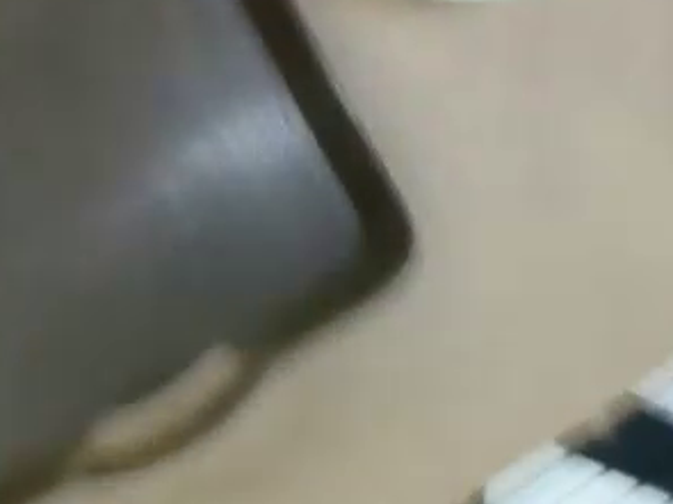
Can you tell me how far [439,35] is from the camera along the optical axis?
1.273 ft

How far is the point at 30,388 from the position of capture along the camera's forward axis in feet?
1.232

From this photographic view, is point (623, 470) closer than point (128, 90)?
No

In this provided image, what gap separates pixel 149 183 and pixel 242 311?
0.075m

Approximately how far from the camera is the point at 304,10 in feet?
1.238

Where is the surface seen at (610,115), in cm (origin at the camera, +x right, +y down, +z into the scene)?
(14.1, -7.2, 40.9)

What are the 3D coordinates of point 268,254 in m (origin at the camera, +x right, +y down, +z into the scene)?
(-0.033, 0.001, 0.391)

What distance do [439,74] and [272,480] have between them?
0.715 ft

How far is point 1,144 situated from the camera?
1.180 ft

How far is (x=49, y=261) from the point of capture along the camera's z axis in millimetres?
371

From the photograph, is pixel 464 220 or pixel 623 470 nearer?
pixel 464 220

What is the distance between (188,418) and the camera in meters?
0.393

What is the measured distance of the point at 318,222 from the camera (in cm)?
39.4

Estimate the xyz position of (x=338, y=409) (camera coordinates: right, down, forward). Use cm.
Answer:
(0.0, 7.9, 41.2)

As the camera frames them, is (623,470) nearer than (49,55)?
No

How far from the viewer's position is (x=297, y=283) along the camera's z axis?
0.394 meters

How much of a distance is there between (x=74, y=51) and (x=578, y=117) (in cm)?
24.9

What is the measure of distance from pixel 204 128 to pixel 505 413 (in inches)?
8.31

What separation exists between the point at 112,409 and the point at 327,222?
0.451 ft

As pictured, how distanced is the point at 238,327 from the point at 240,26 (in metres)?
0.142

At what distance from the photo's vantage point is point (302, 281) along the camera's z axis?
39.5 centimetres
